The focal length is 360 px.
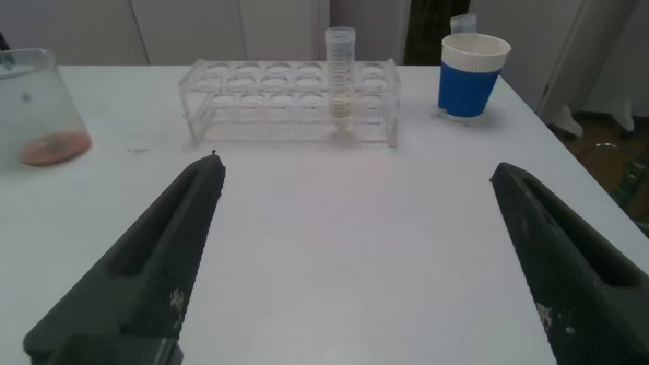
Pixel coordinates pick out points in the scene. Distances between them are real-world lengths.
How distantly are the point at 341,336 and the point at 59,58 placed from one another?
1.506 meters

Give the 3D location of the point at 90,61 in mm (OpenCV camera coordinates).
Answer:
(-874, -450, 1327)

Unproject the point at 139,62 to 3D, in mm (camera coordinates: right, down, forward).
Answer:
(-739, -477, 1420)

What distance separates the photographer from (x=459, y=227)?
31.3cm

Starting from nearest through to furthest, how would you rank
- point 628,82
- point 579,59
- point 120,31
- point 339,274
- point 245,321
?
point 245,321 < point 339,274 < point 120,31 < point 579,59 < point 628,82

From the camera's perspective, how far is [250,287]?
26.9cm

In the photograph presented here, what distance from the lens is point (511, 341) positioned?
23.3cm

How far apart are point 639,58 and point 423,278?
2022 mm

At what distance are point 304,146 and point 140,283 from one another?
347mm

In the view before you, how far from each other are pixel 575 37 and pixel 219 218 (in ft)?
5.270

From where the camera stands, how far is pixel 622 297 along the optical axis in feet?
0.230

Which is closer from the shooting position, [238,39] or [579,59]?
[238,39]

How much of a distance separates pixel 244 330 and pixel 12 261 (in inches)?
8.34

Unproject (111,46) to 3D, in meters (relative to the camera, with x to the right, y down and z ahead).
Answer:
(-0.800, -0.511, 1.339)

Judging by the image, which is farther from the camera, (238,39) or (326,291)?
(238,39)

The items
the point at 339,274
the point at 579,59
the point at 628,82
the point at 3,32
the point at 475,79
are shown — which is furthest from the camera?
the point at 628,82

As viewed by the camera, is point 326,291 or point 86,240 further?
point 86,240

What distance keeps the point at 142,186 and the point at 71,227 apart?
0.072m

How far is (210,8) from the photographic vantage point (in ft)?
4.203

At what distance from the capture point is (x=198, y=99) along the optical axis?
0.402 metres

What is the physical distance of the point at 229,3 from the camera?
1267 millimetres

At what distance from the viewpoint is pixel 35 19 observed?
1178 millimetres

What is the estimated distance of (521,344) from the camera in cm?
23.1
